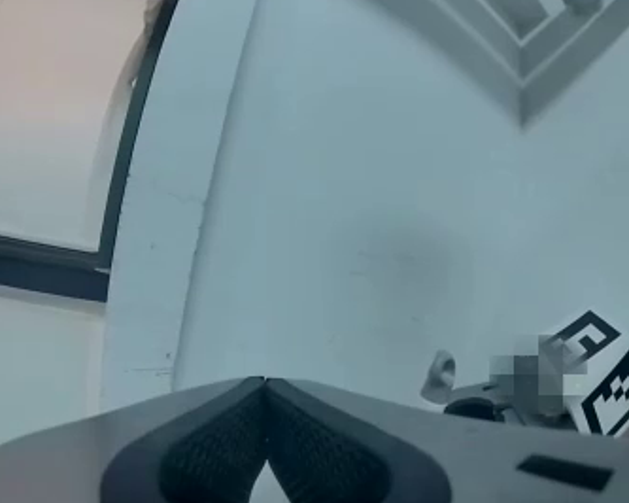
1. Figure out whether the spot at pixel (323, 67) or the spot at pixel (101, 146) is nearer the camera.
The spot at pixel (323, 67)
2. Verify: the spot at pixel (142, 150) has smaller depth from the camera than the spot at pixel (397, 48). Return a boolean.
True
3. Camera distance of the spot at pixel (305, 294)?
510mm
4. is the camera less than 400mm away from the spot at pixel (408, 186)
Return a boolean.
False
